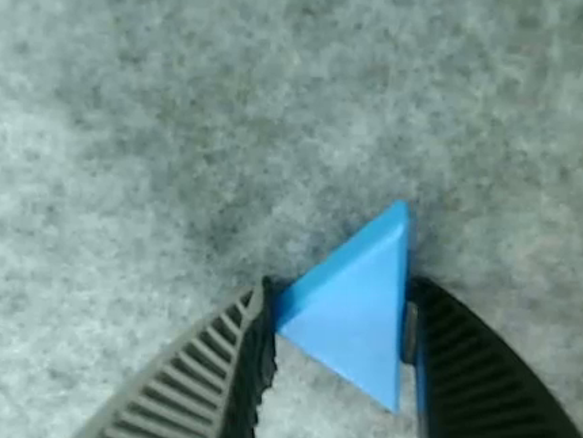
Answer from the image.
### Find the real distance, not the image one, between the spot at pixel column 582, row 269 and the spot at pixel column 167, row 213.
approx. 0.073 metres

### Find the real distance, not the image one, between the spot at pixel column 458, row 290 and the spot at pixel column 525, row 221.
approx. 0.018 metres

### Find the real distance, not the image one, between the spot at pixel column 60, row 25 and the spot at pixel column 530, row 280.
approx. 0.086 metres

### Estimate the distance from the camera to the spot at pixel column 582, row 269.
approx. 0.106 metres

### Find out if the spot at pixel column 502, row 251 is farther than 0.05 metres from the camera
(yes/no)
yes

### Determine whether the spot at pixel column 525, row 221 is positioned at a distance of less than 0.2 metres from the camera. (yes/no)
yes

